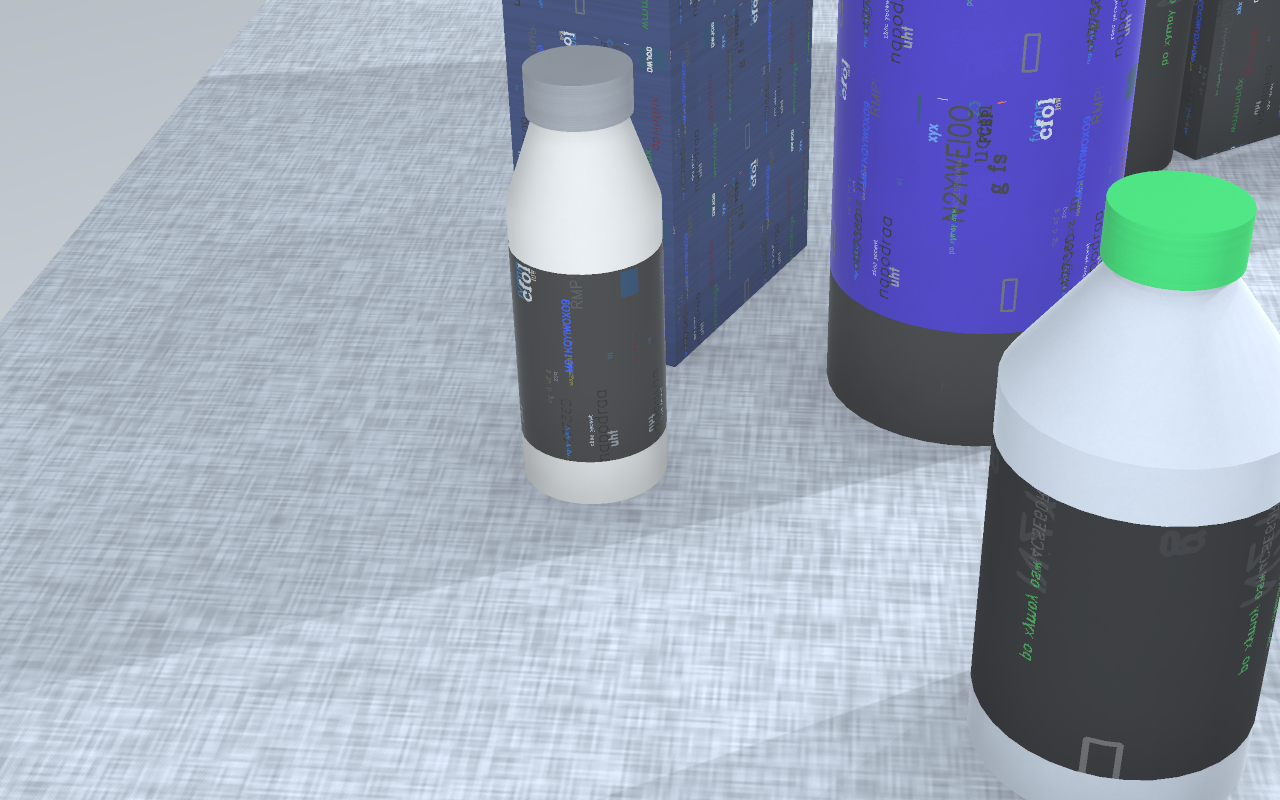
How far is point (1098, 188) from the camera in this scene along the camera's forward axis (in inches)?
20.69

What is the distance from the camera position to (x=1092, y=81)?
50.3 cm

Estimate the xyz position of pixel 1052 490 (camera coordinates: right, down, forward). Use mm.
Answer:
(88, 19, 385)

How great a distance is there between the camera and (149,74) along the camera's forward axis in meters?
2.847

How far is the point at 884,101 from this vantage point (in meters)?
0.515

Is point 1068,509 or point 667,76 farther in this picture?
point 667,76

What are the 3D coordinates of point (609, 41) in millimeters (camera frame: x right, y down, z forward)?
(-9, -110, 554)

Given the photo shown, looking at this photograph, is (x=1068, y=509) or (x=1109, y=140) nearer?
(x=1068, y=509)

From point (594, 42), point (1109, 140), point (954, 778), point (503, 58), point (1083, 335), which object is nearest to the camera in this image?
point (1083, 335)

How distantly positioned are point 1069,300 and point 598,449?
0.579ft

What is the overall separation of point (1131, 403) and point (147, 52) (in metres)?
2.771

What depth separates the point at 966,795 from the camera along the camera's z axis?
0.431 m

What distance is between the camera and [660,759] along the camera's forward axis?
0.444 meters

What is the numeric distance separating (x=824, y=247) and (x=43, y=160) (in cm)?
212.7

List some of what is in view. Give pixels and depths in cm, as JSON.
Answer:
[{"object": "bottle", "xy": [587, 282], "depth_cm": 49.9}]

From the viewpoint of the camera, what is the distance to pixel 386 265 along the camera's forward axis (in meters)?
0.673

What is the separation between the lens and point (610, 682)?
0.469m
